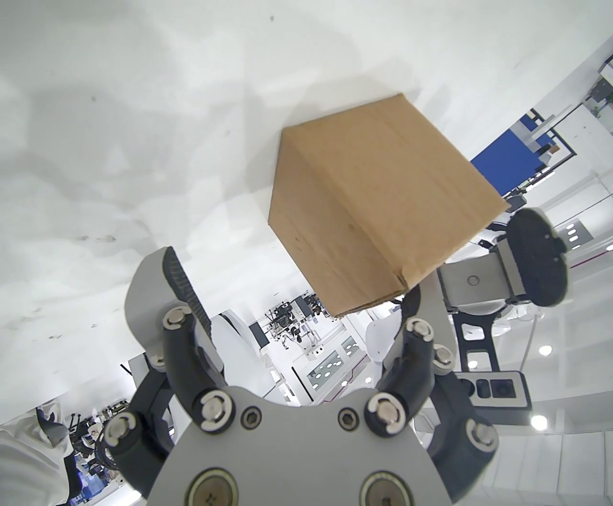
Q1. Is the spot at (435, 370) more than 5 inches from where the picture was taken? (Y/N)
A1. N

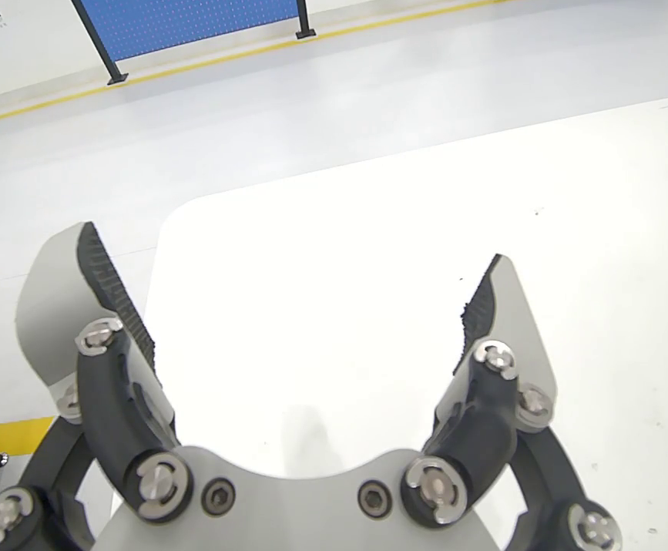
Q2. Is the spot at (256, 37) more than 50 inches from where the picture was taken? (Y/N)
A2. Y

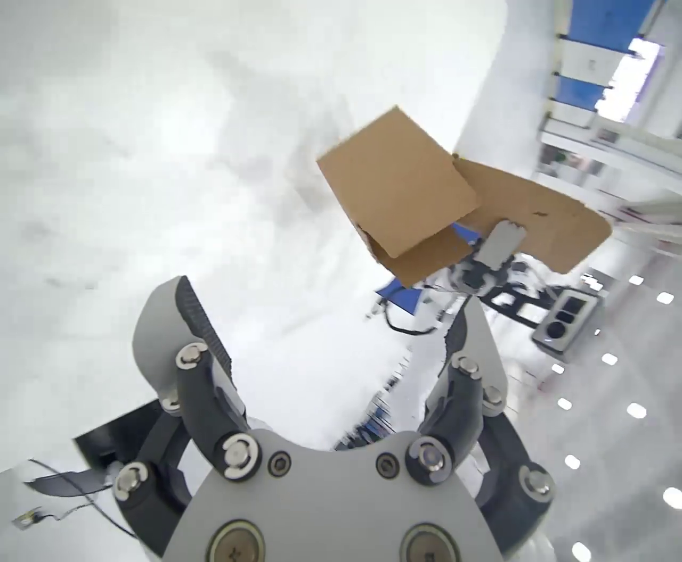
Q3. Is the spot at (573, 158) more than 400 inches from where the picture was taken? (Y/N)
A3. N

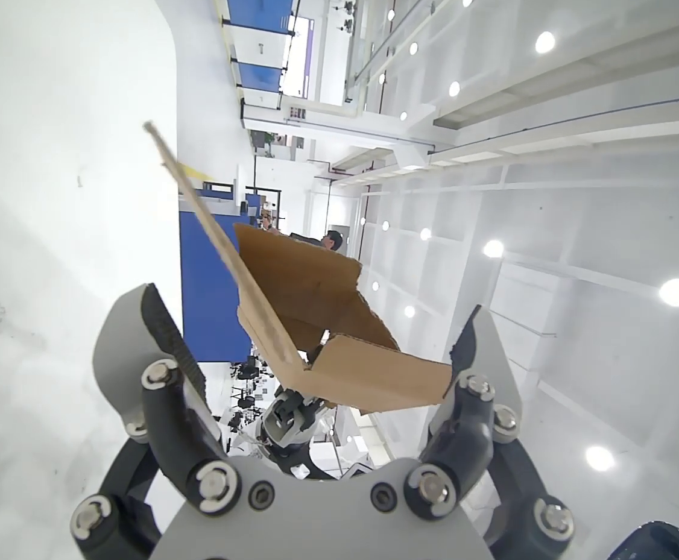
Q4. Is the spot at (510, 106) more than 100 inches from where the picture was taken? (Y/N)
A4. Y

